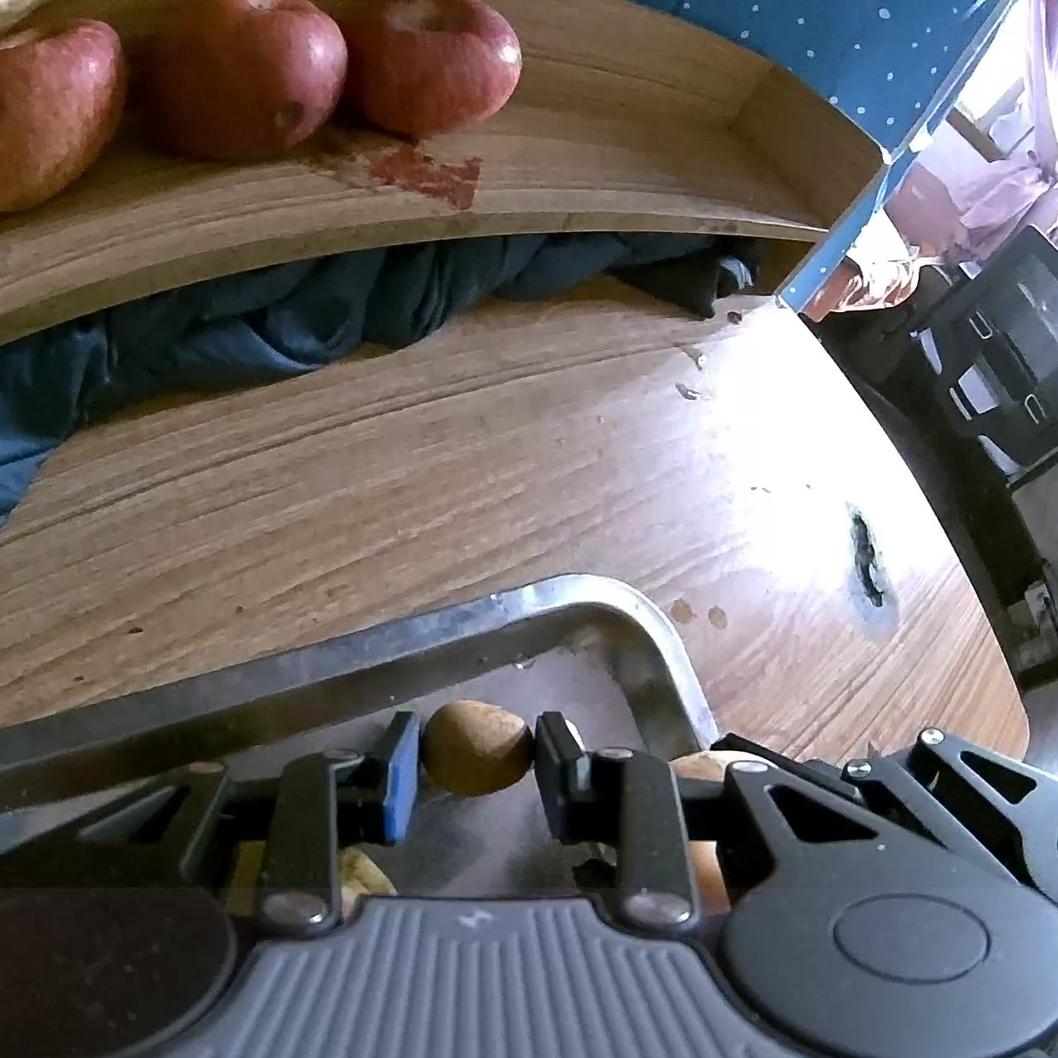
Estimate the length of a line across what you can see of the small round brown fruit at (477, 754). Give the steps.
Real span ≈ 2.3 cm
Edges: (477, 702), (477, 795)
Span in pixels = 795 - 702 = 93 px
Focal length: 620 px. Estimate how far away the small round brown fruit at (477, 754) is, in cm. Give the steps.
Depth = focal length · real span / span in pixels = 620 · 2.3 / 93 = 15.3 cm
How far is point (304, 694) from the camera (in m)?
0.16
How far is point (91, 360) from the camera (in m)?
0.15
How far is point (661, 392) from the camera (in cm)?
27.5
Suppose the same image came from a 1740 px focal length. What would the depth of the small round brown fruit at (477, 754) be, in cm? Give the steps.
Depth = focal length · real span / span in pixels = 1740 · 2.3 / 93 = 43.0 cm
